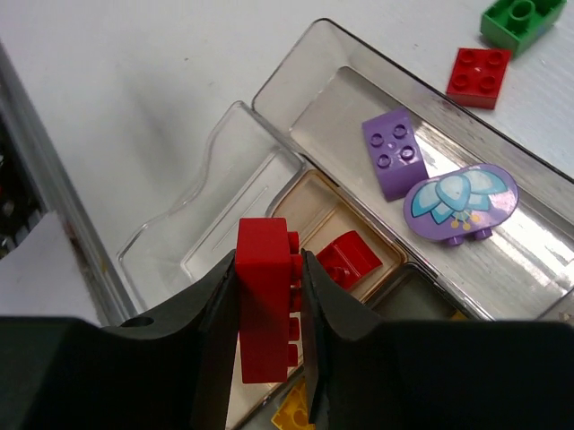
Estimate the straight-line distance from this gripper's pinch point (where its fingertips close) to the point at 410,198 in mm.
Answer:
112

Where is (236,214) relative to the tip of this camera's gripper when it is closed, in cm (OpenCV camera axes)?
(-3.9, -2.2, 16.1)

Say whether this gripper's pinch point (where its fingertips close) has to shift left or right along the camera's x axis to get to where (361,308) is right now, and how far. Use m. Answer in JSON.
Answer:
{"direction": "right", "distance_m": 0.025}

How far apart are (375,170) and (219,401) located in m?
0.210

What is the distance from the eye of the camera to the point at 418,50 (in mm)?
260

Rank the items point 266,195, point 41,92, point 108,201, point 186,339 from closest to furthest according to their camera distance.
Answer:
1. point 186,339
2. point 266,195
3. point 108,201
4. point 41,92

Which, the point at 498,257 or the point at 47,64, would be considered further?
the point at 47,64

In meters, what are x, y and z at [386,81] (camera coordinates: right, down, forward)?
(0.070, -0.098, 0.246)

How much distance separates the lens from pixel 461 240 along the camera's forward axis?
208 mm

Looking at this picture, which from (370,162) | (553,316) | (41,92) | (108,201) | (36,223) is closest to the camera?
(553,316)

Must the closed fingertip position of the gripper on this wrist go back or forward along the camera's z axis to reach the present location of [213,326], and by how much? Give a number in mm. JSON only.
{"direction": "back", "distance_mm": 68}

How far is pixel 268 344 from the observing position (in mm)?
142

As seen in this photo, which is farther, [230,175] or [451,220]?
[230,175]

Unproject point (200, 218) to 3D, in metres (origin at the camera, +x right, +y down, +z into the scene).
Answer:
(-0.081, -0.002, 0.327)

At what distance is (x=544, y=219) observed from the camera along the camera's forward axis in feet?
0.707

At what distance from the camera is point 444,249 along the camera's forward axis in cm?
23.7

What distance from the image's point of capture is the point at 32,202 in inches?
17.34

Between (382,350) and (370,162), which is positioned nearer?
(382,350)

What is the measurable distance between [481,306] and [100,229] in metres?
0.367

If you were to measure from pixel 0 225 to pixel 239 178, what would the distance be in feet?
1.167

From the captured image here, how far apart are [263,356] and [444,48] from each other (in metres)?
0.244

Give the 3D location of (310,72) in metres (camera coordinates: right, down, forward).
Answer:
(0.018, -0.113, 0.267)

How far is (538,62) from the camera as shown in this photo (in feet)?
0.743

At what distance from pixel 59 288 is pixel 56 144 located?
0.178m

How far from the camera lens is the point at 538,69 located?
0.742ft

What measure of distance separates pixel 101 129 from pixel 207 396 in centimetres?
40.4

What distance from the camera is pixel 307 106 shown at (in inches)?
11.55
